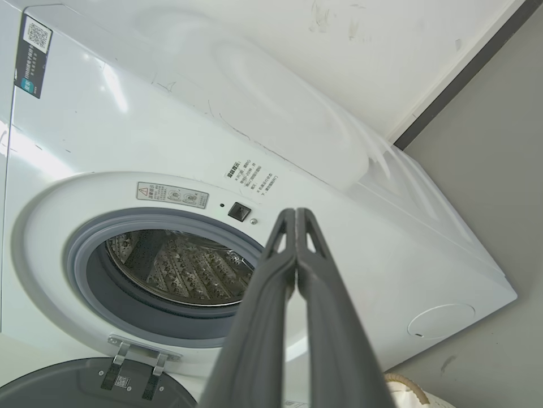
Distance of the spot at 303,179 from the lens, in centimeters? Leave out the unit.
30.4
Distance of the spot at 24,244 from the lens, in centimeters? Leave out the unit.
40.7
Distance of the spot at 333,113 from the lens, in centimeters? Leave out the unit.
62.7
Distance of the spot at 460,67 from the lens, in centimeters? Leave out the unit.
74.5
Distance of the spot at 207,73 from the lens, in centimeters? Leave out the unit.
34.7
